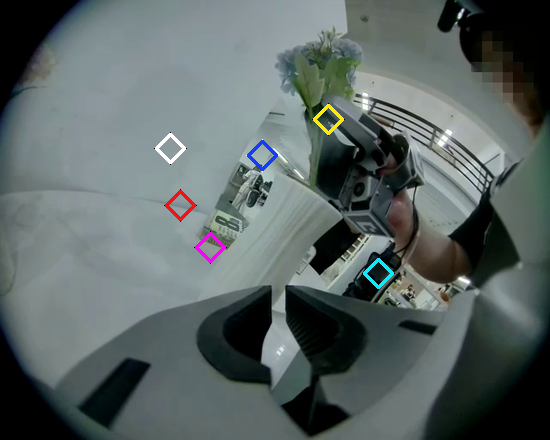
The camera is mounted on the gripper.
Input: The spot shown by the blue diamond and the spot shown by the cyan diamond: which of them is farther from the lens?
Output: the spot shown by the blue diamond
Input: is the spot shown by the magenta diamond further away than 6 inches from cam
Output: yes
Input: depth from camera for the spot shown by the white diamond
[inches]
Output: 11.2 inches
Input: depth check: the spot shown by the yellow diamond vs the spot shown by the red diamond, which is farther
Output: the spot shown by the red diamond
